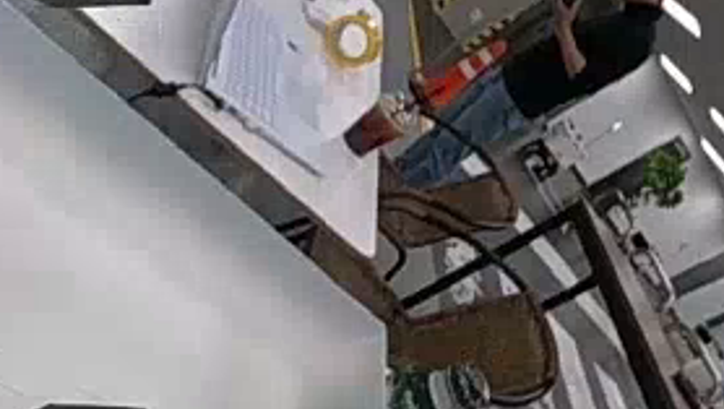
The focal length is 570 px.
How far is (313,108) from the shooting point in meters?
1.047

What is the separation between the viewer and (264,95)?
93.1 cm

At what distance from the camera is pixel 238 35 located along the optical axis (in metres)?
0.966

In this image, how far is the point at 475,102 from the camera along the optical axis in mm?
2298

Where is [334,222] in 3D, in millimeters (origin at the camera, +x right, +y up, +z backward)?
(-41, -29, -910)

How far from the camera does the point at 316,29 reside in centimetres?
125.8

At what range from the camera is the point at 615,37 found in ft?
6.702

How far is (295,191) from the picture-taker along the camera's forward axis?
0.871 metres

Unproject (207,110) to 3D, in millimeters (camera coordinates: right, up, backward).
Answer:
(-211, 129, -801)

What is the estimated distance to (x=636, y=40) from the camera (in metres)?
2.033

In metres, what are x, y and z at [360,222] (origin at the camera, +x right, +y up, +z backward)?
(0.000, -0.031, -0.970)

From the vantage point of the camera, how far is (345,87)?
122.2 centimetres
